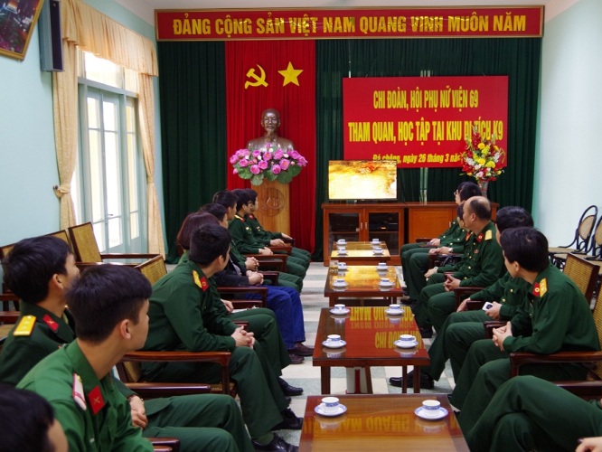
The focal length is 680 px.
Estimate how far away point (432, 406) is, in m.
2.731
